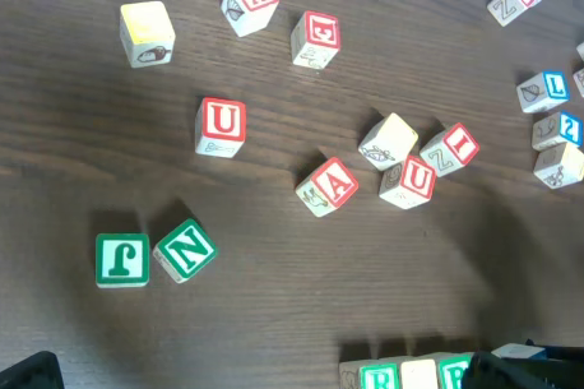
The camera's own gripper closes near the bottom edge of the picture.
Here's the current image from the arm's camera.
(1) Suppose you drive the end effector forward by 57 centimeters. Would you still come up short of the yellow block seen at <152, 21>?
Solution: No.
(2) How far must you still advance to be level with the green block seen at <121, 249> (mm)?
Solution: 147 millimeters.
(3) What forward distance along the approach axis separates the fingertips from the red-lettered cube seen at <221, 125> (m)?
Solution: 0.218 meters.
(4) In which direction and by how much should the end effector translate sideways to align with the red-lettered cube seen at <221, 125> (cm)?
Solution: Left by 2.6 centimeters.
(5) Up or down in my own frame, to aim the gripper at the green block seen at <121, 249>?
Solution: Down.
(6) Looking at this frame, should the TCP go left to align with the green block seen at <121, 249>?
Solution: Yes.
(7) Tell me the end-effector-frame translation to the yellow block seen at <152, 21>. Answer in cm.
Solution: Left by 7.4 centimeters / up by 7.7 centimeters / forward by 24.7 centimeters.
